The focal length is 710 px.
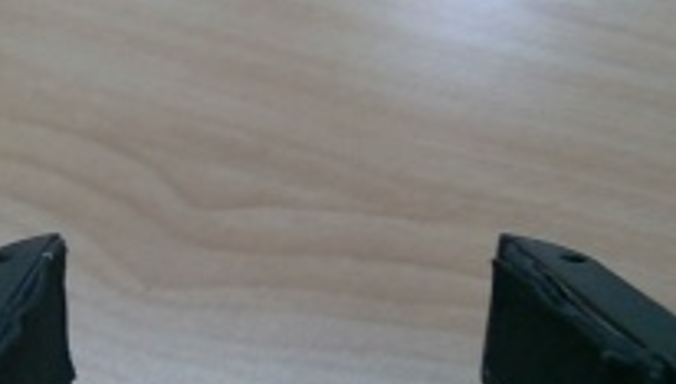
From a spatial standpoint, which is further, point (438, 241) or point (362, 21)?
point (362, 21)

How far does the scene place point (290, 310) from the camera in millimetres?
166

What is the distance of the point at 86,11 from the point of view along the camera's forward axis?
0.219 meters

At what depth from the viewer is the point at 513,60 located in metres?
0.226

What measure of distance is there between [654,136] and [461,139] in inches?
2.10

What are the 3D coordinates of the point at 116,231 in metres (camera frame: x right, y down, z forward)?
(-0.056, 0.010, 0.173)

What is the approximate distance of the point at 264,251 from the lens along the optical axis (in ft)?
0.573

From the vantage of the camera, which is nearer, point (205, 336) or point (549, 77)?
point (205, 336)

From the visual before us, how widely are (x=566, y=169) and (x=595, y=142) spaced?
0.044 feet

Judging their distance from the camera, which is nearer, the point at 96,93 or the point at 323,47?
the point at 96,93

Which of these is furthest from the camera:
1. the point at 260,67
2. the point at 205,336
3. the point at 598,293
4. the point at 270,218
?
the point at 260,67

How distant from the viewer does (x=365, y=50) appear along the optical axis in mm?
221

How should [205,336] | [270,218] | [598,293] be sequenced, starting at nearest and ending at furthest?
[598,293]
[205,336]
[270,218]

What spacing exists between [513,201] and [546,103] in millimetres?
38

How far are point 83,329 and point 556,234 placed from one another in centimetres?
11.9

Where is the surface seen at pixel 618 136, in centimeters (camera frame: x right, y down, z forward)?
(7.5, -1.5, 21.3)

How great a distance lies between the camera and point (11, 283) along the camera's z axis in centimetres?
7.8

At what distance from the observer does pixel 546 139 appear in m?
0.209

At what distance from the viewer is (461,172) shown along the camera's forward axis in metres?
0.198

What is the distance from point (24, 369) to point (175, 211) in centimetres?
10.7

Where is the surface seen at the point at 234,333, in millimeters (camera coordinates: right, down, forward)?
(-24, 32, 161)

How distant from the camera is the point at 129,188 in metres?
0.181

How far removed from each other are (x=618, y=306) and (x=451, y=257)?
0.097m
